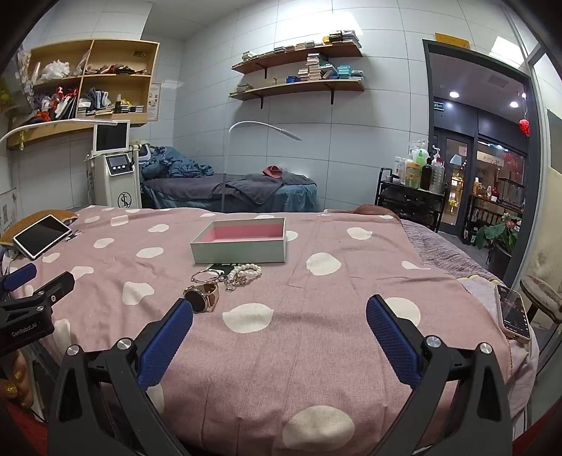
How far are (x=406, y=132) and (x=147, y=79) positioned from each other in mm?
2236

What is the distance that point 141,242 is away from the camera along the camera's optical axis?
0.506m

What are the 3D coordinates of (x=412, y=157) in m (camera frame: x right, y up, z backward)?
(0.693, 0.417, -0.926)

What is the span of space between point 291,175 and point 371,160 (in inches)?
23.07

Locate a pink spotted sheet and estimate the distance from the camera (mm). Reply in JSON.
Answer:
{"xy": [316, 333], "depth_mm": 239}

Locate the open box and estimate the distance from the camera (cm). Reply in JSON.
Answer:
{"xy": [239, 246], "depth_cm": 42.4}

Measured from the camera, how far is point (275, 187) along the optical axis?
115.3 centimetres

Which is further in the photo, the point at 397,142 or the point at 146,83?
the point at 146,83

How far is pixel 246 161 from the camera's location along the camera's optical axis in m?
2.000

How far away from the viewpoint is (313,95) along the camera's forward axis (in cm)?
144.0

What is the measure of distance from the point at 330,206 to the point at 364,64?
1.194 meters

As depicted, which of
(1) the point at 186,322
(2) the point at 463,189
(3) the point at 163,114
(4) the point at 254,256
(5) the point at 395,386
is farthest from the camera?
(2) the point at 463,189

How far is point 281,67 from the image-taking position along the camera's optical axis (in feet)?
4.870

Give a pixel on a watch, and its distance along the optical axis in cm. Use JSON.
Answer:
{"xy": [202, 298], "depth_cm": 28.1}

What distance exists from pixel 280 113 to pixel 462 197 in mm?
3554

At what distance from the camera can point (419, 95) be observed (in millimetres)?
1003

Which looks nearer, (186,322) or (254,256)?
(186,322)

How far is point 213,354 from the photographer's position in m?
0.207

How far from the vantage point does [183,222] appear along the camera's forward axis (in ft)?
2.181

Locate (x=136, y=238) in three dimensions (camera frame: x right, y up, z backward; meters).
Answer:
(-0.421, -0.007, -0.527)
